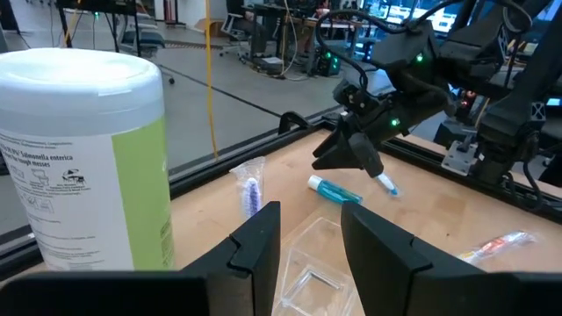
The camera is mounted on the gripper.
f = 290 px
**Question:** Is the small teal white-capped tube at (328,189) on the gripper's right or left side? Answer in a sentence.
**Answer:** Relative to my fingers, the small teal white-capped tube at (328,189) is on my right.

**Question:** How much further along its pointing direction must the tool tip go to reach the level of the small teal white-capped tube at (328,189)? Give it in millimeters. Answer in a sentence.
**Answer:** The approach depth from the fingertips to the small teal white-capped tube at (328,189) is about 317 mm.

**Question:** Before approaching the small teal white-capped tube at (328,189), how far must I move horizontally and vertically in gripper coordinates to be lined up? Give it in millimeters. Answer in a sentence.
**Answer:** Move the gripper 62 mm to the right and 143 mm down.

